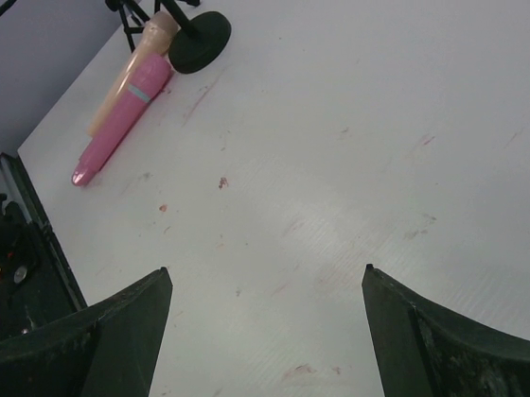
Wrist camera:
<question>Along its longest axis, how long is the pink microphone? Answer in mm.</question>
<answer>232</answer>
